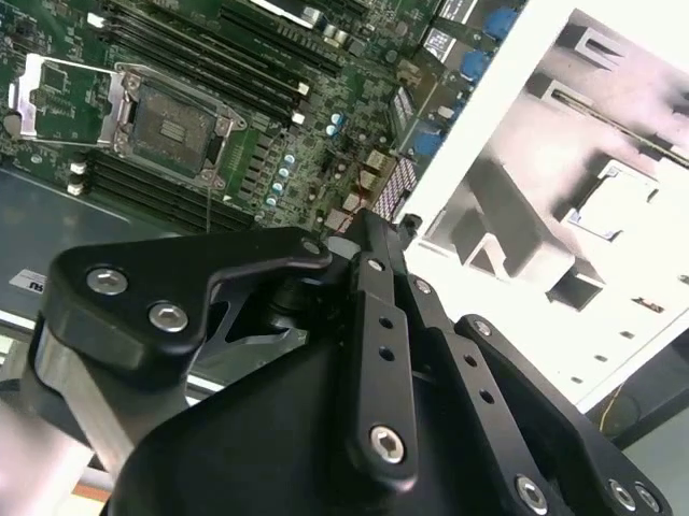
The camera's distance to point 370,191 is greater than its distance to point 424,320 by 23.0cm.
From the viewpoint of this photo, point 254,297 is 10.5cm away.
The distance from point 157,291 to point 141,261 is 0.9cm.
